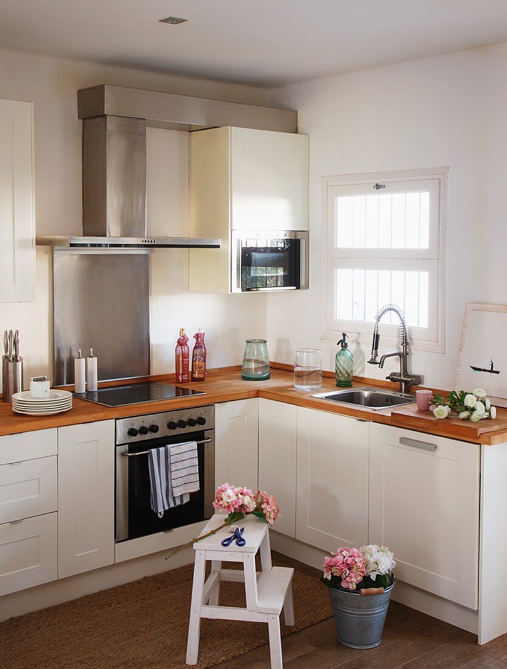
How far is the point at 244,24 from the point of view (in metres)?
3.25

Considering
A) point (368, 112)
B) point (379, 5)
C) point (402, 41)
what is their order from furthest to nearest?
point (368, 112), point (402, 41), point (379, 5)

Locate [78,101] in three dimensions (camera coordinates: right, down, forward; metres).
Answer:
(-0.93, -1.24, 3.90)

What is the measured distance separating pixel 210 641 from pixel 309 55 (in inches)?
113

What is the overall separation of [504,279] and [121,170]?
2015mm

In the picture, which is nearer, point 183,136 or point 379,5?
point 379,5

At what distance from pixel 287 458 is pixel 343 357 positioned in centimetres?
67

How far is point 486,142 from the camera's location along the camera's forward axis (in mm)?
3562

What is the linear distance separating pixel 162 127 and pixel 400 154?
1.32 meters

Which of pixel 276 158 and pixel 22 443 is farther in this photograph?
pixel 276 158

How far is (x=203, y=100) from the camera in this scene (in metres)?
4.08

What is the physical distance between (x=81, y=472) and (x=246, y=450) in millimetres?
1006

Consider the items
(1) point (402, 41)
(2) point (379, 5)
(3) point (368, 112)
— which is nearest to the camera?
(2) point (379, 5)

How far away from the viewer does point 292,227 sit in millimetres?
4449

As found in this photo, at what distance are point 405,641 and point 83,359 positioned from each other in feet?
6.90

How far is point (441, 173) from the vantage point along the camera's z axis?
12.4 ft

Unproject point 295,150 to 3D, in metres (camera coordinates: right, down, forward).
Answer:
(0.25, -1.10, 4.41)

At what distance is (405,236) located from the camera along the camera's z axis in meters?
4.00

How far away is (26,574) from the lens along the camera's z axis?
326 centimetres

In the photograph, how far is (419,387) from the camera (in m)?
3.98

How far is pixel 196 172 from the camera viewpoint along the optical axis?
4.33 m

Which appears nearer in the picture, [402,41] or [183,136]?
[402,41]

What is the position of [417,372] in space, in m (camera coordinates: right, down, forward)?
(0.89, 0.21, 3.98)
